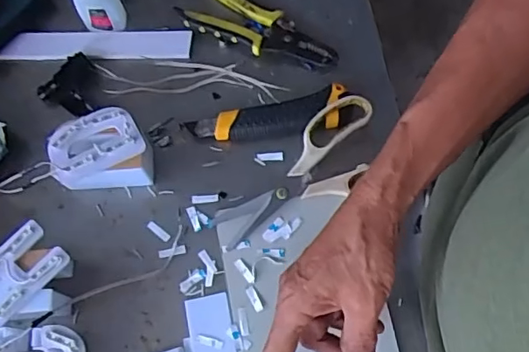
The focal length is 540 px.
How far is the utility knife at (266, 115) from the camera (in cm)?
53.4
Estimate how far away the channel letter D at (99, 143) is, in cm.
51.4
